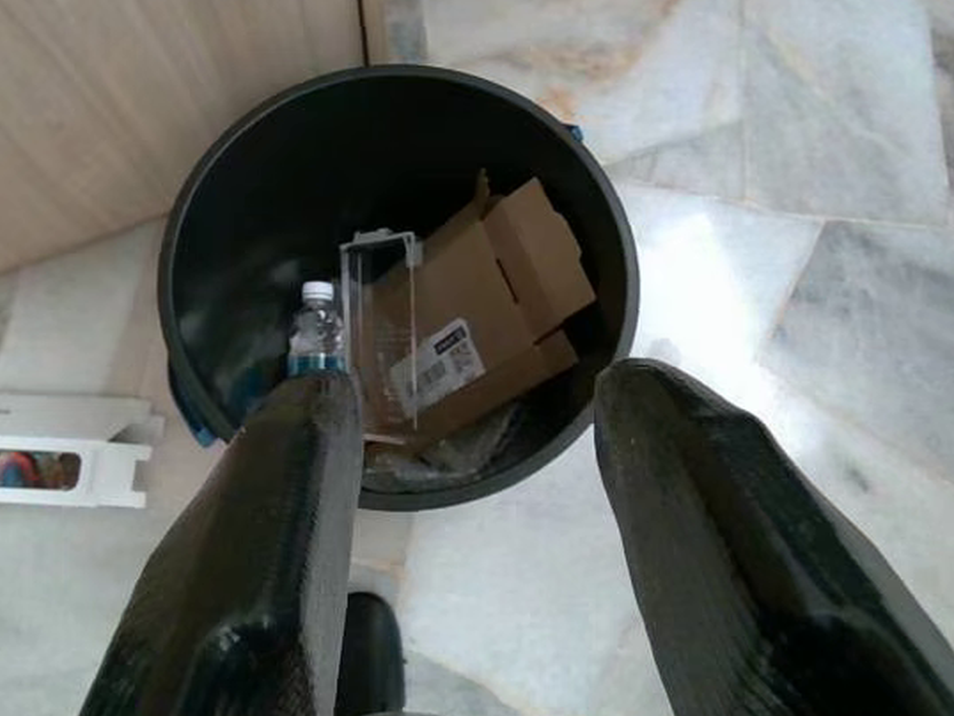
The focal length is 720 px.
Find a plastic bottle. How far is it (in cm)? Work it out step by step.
Pixel: (318, 328)
Edge pixels: (293, 329), (340, 326)
Apparent size = √((340 − 293)² + (329 − 326)²) = 47 px
Physical size ≈ 4.3 cm
Distance from the camera = focal length × physical size / apparent size = 720 × 4.3 / 47 = 65.9 cm
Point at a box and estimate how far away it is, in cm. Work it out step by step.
Pixel: (499, 280)
Edge pixels: (424, 251), (508, 400)
Apparent size = √((508 − 424)² + (400 − 251)²) = 171 px
Physical size ≈ 14.0 cm
Distance from the camera = focal length × physical size / apparent size = 720 × 14.0 / 171 = 58.9 cm
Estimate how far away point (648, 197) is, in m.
0.76
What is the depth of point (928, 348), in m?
0.72
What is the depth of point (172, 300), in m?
0.42
